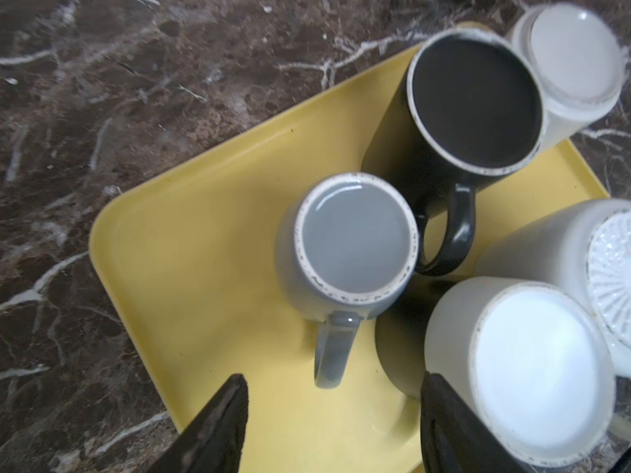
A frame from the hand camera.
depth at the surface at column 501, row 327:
107 millimeters
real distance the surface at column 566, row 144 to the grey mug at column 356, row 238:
260 millimeters
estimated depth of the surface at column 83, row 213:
210 millimeters
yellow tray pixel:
column 203, row 254
